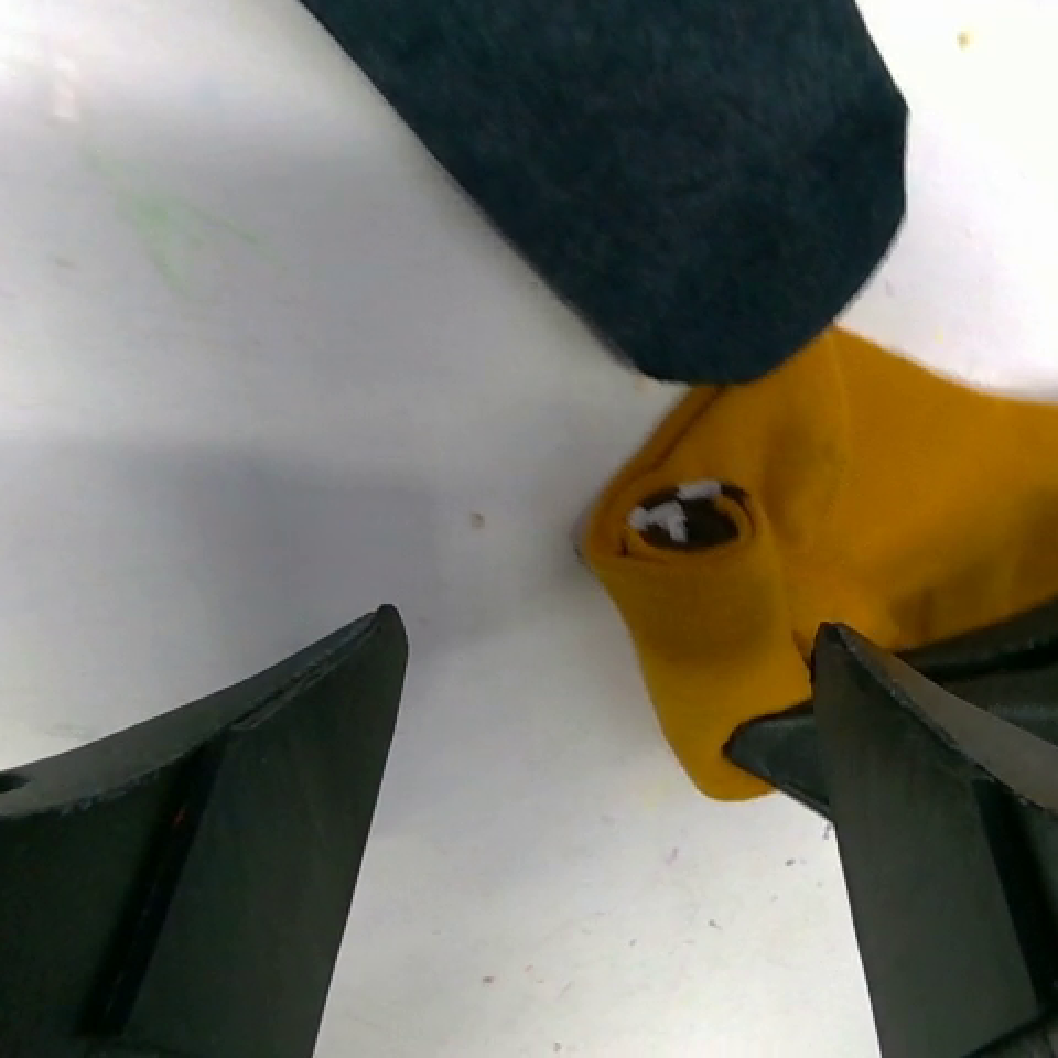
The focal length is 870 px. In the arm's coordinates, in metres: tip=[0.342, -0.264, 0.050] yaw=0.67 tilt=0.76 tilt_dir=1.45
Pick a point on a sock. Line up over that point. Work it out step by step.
Sock: at (904, 505)
Spot straight below the gripper: (512, 564)
Offset right in the picture ≈ 0.109 m
Offset up in the picture ≈ -0.004 m
Picture right, in the arm's axes = (cos(yaw), sin(yaw)) = (cos(0.67), sin(0.67)) = (0.784, 0.621)
Picture up, in the arm's axes = (-sin(yaw), cos(yaw)) = (-0.621, 0.784)
Move = offset right × picture right + offset up × picture up = 0.109 × (0.784, 0.621) + (-0.004) × (-0.621, 0.784) = (0.088, 0.065) m
Target = tip + move = (0.342, -0.264) + (0.088, 0.065) = (0.430, -0.199) m
Distance to move = √(0.088² + 0.065²) = 0.109 m
Lined up to begin with (within 0.02 m)? 0.109 ≥ 0.02, so no
